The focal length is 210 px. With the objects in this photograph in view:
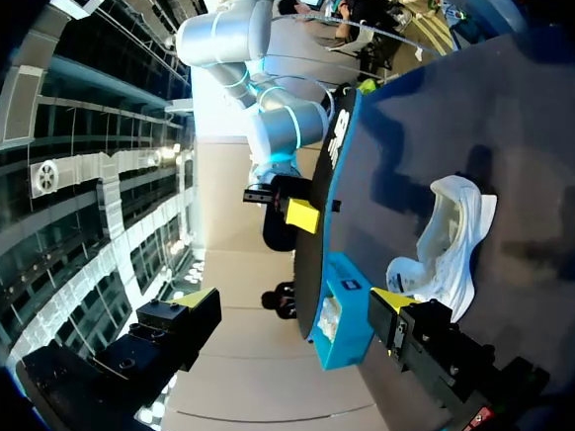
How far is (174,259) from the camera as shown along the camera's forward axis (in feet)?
20.12

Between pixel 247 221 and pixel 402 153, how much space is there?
2.35m

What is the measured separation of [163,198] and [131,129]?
7.871 ft

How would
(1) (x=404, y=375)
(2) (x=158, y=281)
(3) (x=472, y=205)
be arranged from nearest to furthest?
1. (3) (x=472, y=205)
2. (1) (x=404, y=375)
3. (2) (x=158, y=281)

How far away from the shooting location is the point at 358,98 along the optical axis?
0.14 metres

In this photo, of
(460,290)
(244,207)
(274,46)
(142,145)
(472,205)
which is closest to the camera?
(472,205)

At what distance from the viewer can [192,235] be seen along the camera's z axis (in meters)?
6.96

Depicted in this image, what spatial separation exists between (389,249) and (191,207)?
7292 millimetres

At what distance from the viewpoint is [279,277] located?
2664 millimetres

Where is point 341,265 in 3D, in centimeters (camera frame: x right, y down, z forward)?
(19.7, 18.5, 73.9)

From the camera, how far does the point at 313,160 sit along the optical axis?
7.856 ft

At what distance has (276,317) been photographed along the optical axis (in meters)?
2.34

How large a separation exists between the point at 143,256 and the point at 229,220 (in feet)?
11.97

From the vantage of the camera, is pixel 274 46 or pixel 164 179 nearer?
pixel 274 46

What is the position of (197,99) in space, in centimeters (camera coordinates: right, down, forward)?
(-82.5, -104.0, 155.1)

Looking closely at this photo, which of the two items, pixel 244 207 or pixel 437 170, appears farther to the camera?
pixel 244 207

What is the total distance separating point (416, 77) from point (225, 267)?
275.4 centimetres

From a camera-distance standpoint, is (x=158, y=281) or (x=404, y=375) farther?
(x=158, y=281)

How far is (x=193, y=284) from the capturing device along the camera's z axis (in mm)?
6184

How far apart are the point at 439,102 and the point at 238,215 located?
2504 millimetres

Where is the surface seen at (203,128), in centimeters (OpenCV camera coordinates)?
(-82.8, -84.5, 179.4)

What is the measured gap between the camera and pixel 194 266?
6.61 metres

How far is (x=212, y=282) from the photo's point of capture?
2.52m
